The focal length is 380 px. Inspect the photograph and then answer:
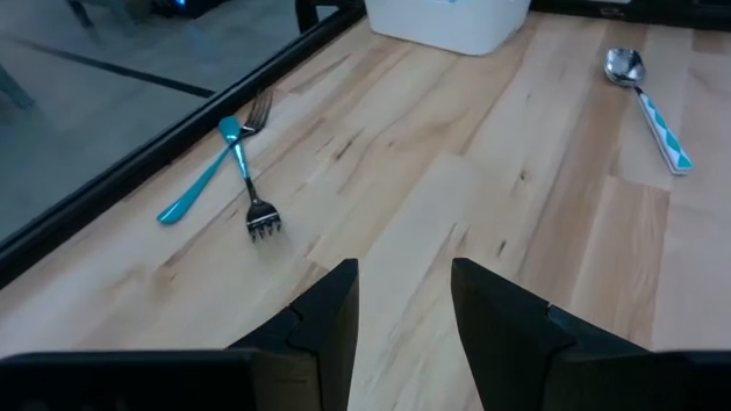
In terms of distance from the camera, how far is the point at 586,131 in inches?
13.19

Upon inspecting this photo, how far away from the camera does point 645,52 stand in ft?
1.36

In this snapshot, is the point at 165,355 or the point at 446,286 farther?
the point at 446,286

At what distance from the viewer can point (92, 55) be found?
2.79 m

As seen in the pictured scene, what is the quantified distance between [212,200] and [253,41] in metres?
2.69

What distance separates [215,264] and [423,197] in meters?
0.17

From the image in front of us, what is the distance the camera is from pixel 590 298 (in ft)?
0.75

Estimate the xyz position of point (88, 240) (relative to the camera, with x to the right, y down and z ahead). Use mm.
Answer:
(-227, 29, 309)

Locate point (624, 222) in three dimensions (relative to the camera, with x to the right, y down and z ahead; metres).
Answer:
(0.186, 0.012, 0.266)

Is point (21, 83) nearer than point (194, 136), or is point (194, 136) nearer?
point (194, 136)

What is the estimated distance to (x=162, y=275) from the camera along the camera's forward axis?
0.28 m

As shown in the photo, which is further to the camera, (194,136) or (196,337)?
(194,136)

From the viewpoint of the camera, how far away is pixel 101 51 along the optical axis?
2830mm

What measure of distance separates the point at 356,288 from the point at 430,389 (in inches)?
5.72

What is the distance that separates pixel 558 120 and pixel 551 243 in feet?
0.49

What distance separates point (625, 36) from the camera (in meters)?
0.44

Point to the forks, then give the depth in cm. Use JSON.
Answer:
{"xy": [238, 166], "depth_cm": 35.1}

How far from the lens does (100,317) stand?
259 mm
